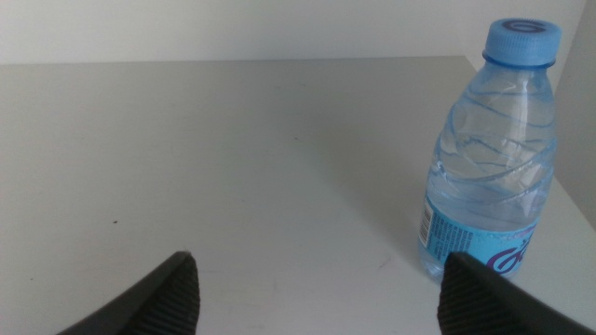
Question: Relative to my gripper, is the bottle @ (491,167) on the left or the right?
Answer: right

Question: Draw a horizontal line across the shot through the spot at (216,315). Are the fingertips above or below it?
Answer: above

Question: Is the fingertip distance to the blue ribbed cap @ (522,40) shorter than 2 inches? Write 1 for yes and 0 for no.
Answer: 0

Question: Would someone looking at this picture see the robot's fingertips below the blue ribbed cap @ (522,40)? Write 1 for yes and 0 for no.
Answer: 1

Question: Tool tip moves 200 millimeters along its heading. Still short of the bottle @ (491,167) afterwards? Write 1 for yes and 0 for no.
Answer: 0

